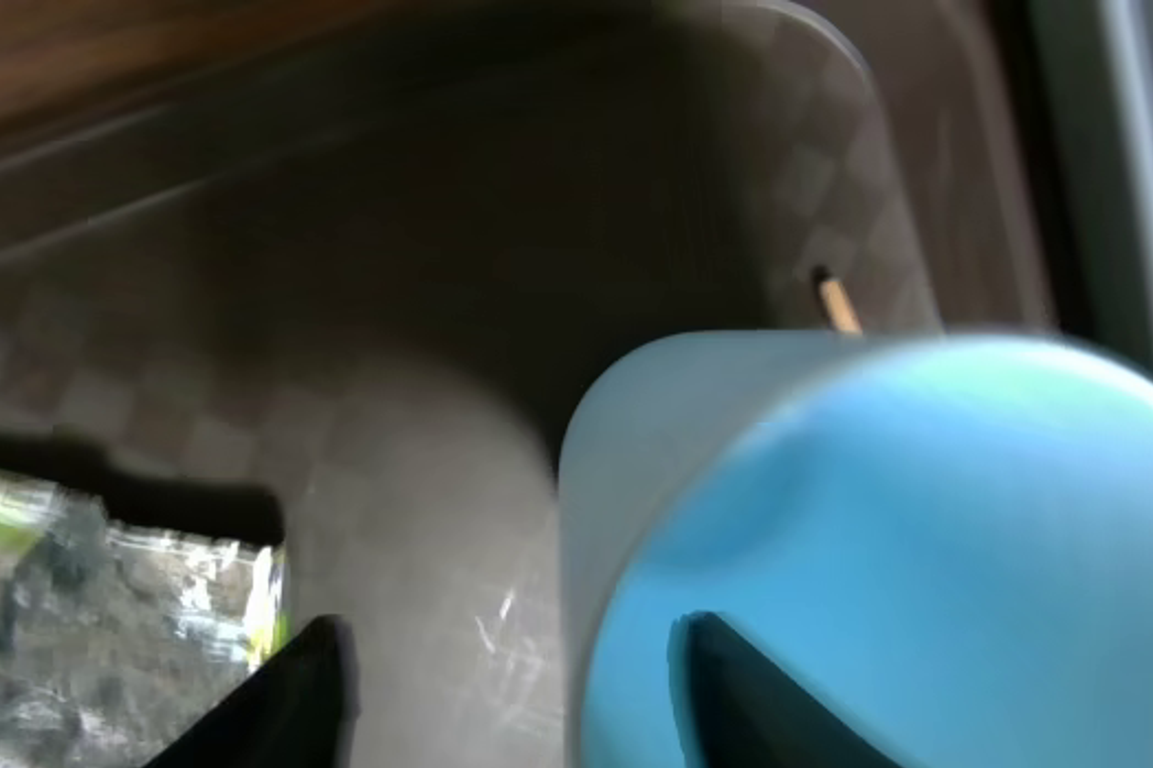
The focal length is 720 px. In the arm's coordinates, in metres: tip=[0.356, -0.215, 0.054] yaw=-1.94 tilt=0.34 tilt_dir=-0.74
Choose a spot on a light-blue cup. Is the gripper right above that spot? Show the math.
Light-blue cup: at (758, 458)
Where the gripper would land: (476, 516)
Offset right in the picture ≈ 0.057 m
Offset up in the picture ≈ 0.013 m
Picture right, in the arm's axes = (cos(yaw), sin(yaw)) = (cos(-1.94), sin(-1.94)) = (-0.361, -0.933)
Picture up, in the arm's axes = (-sin(yaw), cos(yaw)) = (0.933, -0.361)
Move = offset right · picture right + offset up · picture up = 0.057 · (-0.361, -0.933) + 0.013 · (0.933, -0.361) = (-0.008, -0.058) m
Target = tip + move = (0.356, -0.215) + (-0.008, -0.058) = (0.348, -0.273) m
Length of the move = √((-0.008)² + (-0.058)²) = 0.059 m
Lined up (within 0.02 m)? 0.059 ≥ 0.02, so no
